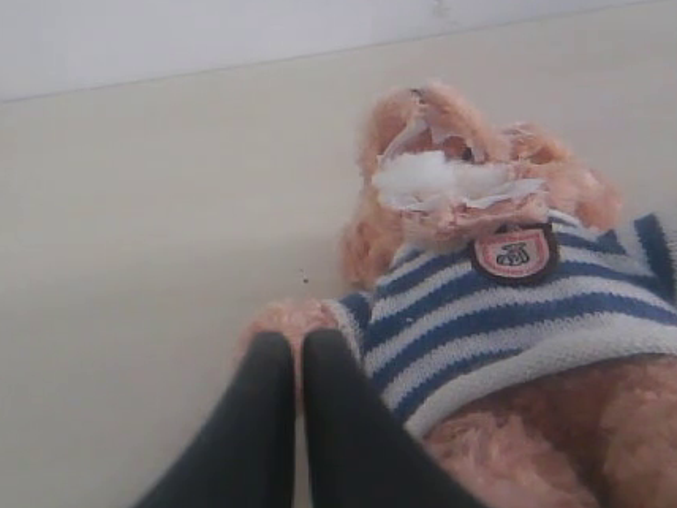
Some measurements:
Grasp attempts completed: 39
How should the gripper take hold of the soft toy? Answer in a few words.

Gently, away from the torn part.

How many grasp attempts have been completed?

39 grasp attempts have been completed.

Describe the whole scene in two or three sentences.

A fuzzy, pinkish-orange stuffed toy in a blue and white striped top lies on a plain pale surface. Its head is torn open, with white stuffing showing. Two dark gripper fingers reach in from the bottom edge, near one of its arms.

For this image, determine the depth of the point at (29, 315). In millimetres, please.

426 millimeters

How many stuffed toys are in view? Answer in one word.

One

